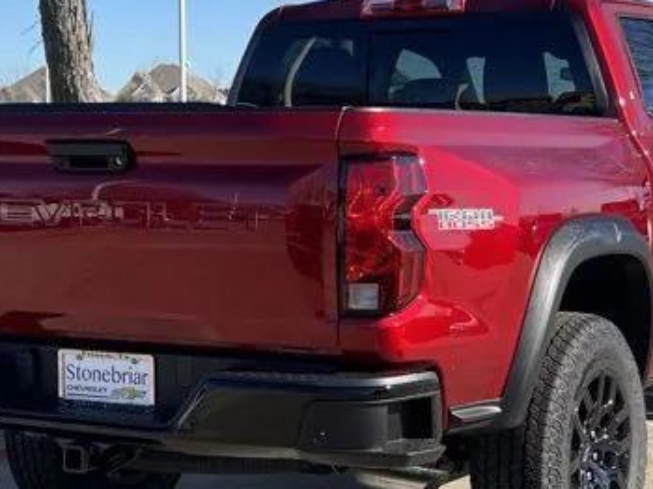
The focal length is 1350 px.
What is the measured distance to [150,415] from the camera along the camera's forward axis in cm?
398

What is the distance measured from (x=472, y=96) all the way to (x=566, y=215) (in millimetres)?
1102

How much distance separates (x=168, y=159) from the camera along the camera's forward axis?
3885 mm

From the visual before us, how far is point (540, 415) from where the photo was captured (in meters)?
4.21

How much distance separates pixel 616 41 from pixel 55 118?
2212 millimetres

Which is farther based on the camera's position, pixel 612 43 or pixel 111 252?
pixel 612 43

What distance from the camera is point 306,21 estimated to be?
5.80 m

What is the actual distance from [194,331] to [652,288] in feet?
5.91

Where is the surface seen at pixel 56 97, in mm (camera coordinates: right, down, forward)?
(-1906, -1037, 9619)

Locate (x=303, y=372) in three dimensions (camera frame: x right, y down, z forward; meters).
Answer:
(-0.06, 0.35, 3.73)

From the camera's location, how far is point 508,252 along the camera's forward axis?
401cm

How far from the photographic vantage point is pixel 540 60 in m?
5.16

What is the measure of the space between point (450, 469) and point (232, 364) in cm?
86

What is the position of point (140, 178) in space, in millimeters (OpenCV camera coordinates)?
(-534, -191, 3918)

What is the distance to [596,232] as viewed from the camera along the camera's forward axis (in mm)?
4391

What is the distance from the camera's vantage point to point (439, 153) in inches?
149

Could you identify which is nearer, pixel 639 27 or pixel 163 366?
pixel 163 366

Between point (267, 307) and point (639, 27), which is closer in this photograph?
point (267, 307)

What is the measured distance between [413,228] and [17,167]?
1.28 metres

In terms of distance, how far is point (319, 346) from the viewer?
3.72m

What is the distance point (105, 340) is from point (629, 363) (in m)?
1.81
